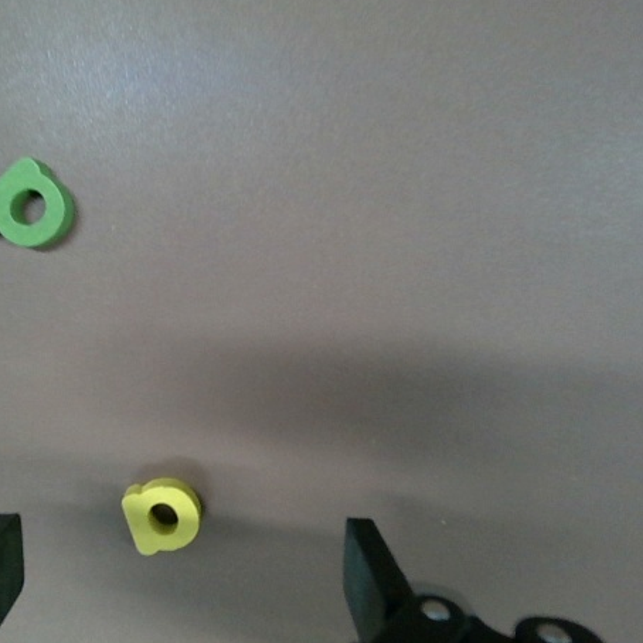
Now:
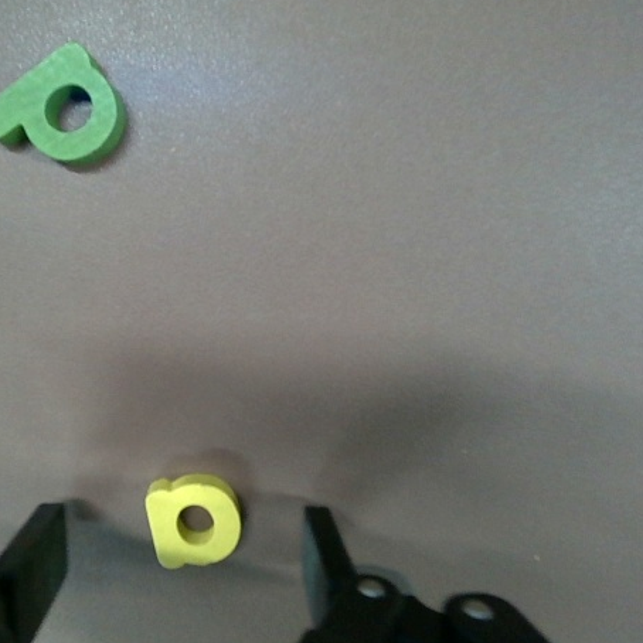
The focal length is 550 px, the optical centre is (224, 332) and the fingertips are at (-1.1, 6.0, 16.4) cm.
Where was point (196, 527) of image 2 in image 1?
[165, 520]
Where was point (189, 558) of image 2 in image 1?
[161, 546]
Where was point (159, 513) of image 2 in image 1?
[133, 511]
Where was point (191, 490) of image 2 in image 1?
[157, 492]
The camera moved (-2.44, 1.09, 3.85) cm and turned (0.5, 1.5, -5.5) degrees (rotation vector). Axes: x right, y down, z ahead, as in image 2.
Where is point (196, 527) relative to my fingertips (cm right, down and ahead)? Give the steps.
Match in image 1: (165, 520)
Lens distortion: small
With the camera's turn undone = (165, 520) rotated by (-0.5, -1.5, 5.5) degrees = (132, 519)
Disparity in x = 132 - 196 = -64 px
Pixels from centre = 132 - 224 = -92 px
Depth = (focal length * move right - pixels from centre * move ahead) / disparity = (550 * (-2.44) - (-92) * 3.85) / (-64) = (-1342 - (-354.2)) / (-64) = -987.8 / (-64) = 15.4 cm
Right of the camera = (x - centre x) * depth / focal length = (196 - 224) * 15.4 / 550 = -0.8 cm
Down from the camera = (y - centre y) * depth / focal length = (527 - 332) * 15.4 / 550 = 5.5 cm
Offset = (right, down, depth) - fingertips = (-0.8, 5.5, 15.4) - (-1.1, 6.0, 16.4) = (0.3, -0.5, -1.0) cm
Between the fingers? yes
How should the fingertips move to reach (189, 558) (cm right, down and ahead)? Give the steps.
Match in image 1: (161, 546)
Lens distortion: small
With the camera's turn undone = (161, 546) rotated by (-0.5, -1.5, 5.5) degrees = (126, 545)
Disparity in x = 126 - 189 = -63 px
Pixels from centre = 126 - 224 = -98 px
Depth = (focal length * move right - pixels from centre * move ahead) / disparity = (550 * (-2.44) - (-98) * 3.85) / (-63) = (-1342 - (-377.3)) / (-63) = -964.7 / (-63) = 15.3 cm
Right of the camera = (x - centre x) * depth / focal length = (189 - 224) * 15.3 / 550 = -1.0 cm
Down from the camera = (y - centre y) * depth / focal length = (558 - 332) * 15.3 / 550 = 6.3 cm
Offset = (right, down, depth) - fingertips = (-1.0, 6.3, 15.3) - (-1.1, 6.0, 16.4) = (0.1, 0.3, -1.1) cm
Between the fingers? yes
